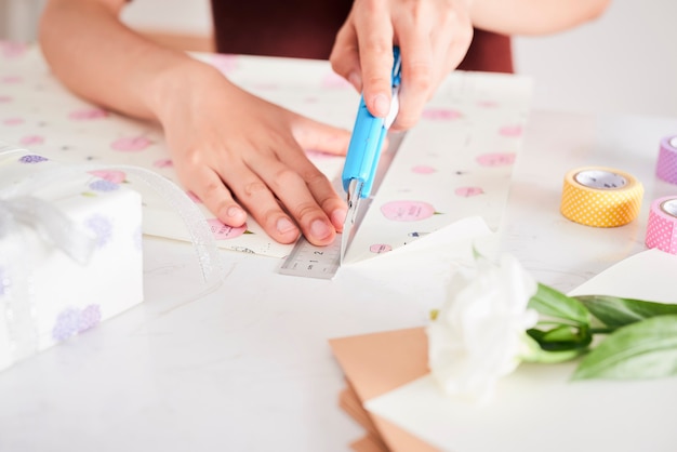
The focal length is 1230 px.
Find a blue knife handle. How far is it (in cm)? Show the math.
Pixel: (367, 141)
Endpoints: (347, 190), (396, 47)
Apparent size = √((396 - 347)² + (190 - 47)²) = 151 px
Actual size ≈ 10.2 cm
Depth = focal length · actual size / apparent size = 1230 · 10.2 / 151 = 83.1 cm
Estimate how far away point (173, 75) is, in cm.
99.9
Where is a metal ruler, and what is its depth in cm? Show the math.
Pixel: (331, 252)
Endpoints: (301, 275), (403, 133)
Apparent size = √((403 - 301)² + (275 - 133)²) = 175 px
Actual size ≈ 11.3 cm
Depth = focal length · actual size / apparent size = 1230 · 11.3 / 175 = 79.4 cm
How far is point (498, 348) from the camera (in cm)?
61.5
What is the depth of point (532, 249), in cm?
81.4
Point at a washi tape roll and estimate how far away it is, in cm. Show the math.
Pixel: (600, 197)
Endpoints: (562, 195), (640, 199)
Apparent size = √((640 - 562)² + (199 - 195)²) = 78 px
Actual size ≈ 5.3 cm
Depth = focal length · actual size / apparent size = 1230 · 5.3 / 78 = 83.6 cm
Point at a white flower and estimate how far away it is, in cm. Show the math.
Pixel: (481, 329)
Endpoints: (451, 395), (513, 257)
Apparent size = √((513 - 451)² + (395 - 257)²) = 151 px
Actual size ≈ 7.6 cm
Depth = focal length · actual size / apparent size = 1230 · 7.6 / 151 = 61.9 cm
